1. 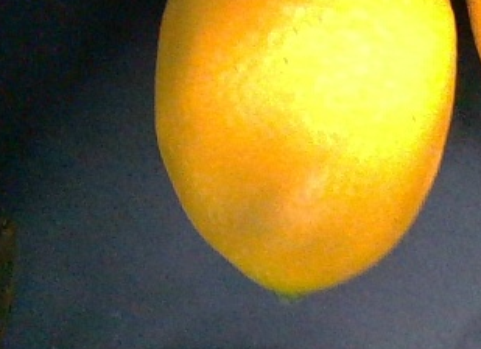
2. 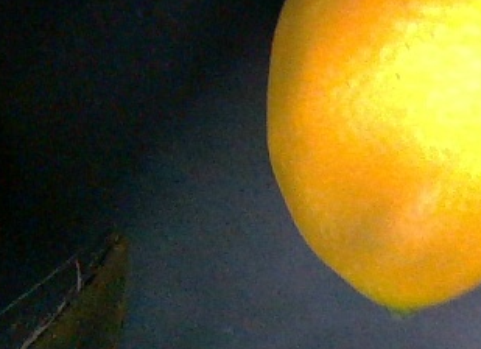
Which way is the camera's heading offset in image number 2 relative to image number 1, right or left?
left
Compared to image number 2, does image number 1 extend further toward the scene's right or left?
right
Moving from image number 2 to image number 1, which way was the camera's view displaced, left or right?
right
